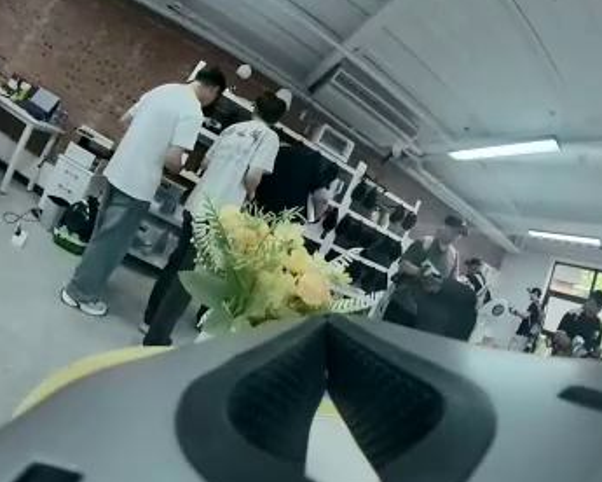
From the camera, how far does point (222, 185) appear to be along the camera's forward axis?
143.3 centimetres

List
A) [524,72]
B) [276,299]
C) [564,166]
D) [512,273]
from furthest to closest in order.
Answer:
1. [512,273]
2. [564,166]
3. [524,72]
4. [276,299]

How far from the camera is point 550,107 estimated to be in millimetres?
1539

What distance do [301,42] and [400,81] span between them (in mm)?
1206

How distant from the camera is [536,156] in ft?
7.303

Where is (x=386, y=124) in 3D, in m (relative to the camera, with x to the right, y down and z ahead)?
(1.013, -1.353, 2.792)

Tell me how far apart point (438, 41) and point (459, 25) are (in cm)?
25.5

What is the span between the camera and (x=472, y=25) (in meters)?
1.271

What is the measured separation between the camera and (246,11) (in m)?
2.193

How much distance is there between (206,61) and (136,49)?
2.813 feet

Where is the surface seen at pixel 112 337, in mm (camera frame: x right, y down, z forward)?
(-1058, 584, 1338)

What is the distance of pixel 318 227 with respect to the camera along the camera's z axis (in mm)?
2763

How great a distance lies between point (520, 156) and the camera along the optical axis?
7.861ft

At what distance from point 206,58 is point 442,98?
2754 millimetres

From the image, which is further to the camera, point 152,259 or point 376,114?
point 376,114

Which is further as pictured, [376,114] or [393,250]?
[393,250]

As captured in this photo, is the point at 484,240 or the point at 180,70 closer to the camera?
the point at 180,70

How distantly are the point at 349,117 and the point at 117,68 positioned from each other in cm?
289.8

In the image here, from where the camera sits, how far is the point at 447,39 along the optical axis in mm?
1511

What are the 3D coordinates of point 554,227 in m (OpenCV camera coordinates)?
(3.909, -0.014, 3.101)

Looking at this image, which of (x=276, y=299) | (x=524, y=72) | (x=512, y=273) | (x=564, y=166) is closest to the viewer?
(x=276, y=299)

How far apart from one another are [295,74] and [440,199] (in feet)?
10.015

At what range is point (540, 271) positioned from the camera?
384.5 cm
